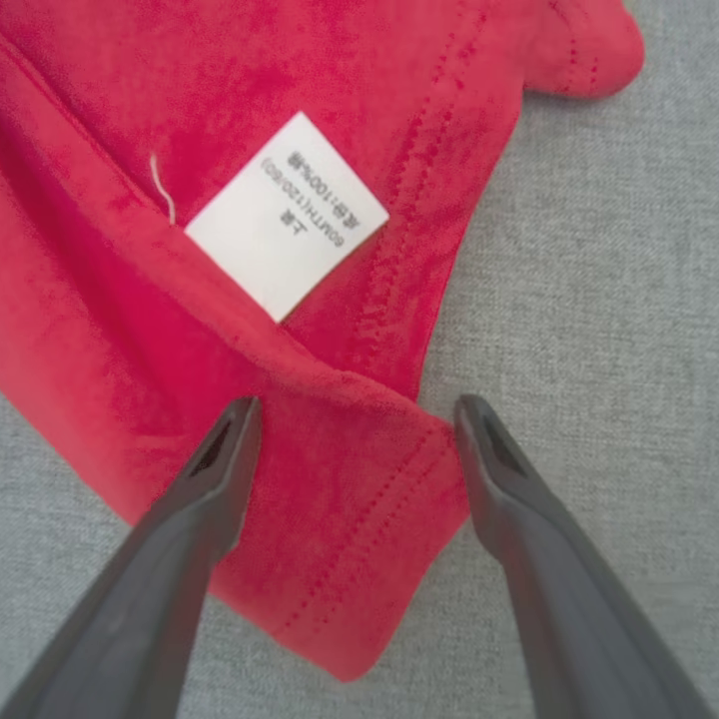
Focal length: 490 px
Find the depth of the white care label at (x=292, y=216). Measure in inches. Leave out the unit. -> 3.8
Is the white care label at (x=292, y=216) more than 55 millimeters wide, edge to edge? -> No
